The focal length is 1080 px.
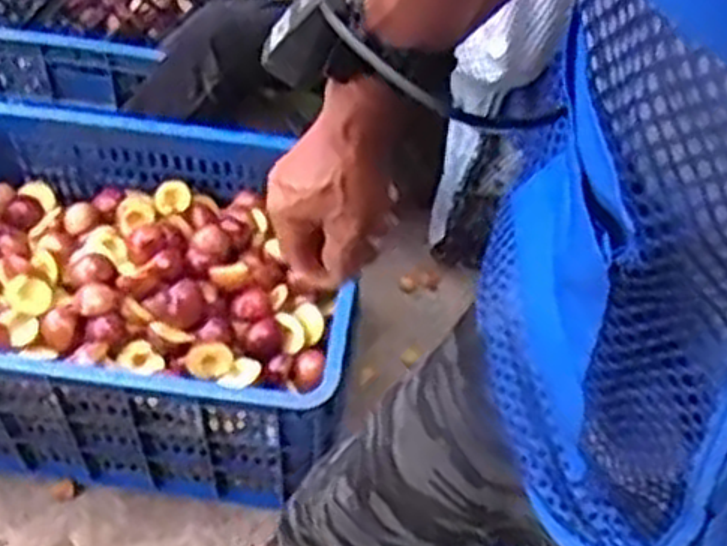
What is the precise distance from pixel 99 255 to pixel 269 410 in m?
0.333

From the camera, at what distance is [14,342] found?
4.180 feet

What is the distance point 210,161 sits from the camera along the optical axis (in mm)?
1435

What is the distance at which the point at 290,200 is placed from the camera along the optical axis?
68.6cm

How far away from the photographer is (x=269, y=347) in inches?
51.04

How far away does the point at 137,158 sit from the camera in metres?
1.436

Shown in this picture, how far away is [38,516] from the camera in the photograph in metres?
1.402

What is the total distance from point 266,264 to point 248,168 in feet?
0.519

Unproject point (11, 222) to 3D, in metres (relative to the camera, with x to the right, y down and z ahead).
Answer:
(-0.476, -0.068, 1.455)

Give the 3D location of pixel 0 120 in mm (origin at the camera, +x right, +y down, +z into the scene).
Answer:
(-482, -202, 1429)

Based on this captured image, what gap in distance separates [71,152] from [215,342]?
1.208 ft

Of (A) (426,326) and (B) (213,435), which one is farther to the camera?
(A) (426,326)

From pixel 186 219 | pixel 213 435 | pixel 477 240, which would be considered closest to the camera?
pixel 213 435

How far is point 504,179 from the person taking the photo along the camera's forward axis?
148.1 centimetres

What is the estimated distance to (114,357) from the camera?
124.7 centimetres

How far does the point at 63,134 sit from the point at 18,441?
41.1cm

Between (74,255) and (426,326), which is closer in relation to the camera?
(74,255)

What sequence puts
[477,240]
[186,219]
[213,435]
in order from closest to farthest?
[213,435] < [186,219] < [477,240]

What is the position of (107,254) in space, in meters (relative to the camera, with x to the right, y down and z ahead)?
(-0.325, -0.024, 1.366)

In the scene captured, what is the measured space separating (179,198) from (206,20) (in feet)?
0.786

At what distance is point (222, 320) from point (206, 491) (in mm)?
248

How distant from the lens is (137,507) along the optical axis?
1.421 meters
